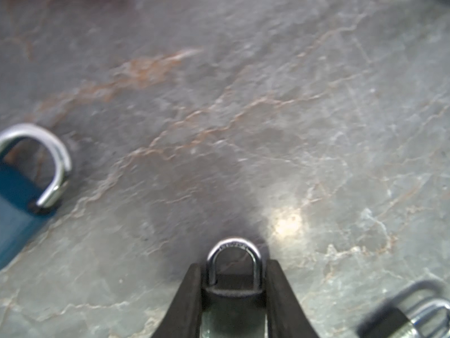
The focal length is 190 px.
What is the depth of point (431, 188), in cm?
9.8
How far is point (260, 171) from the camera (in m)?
0.09
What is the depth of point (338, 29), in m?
0.08
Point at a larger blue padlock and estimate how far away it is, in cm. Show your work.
Position in the image: (4, 208)
Endpoints: (14, 125), (14, 257)
Size in pixels = 257 - 125 = 132 px
Physical size: about 5.3 cm
Distance = focal length * physical size / size in pixels = 190 * 5.3 / 132 = 7.6 cm
